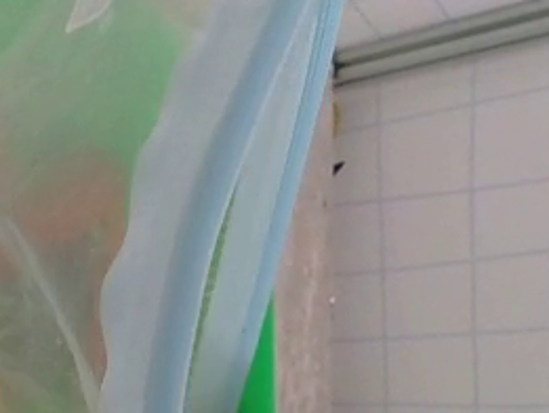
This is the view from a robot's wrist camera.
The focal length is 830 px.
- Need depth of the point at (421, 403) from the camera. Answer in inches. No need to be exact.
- Approximately 32 in.
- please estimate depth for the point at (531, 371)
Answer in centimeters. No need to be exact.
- Roughly 78 cm from the viewpoint.
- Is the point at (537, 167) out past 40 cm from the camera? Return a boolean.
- true
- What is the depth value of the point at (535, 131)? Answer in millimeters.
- I'd estimate 849 mm.
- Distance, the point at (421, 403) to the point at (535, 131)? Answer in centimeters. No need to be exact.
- Roughly 28 cm.
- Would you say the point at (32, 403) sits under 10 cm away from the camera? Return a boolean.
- false
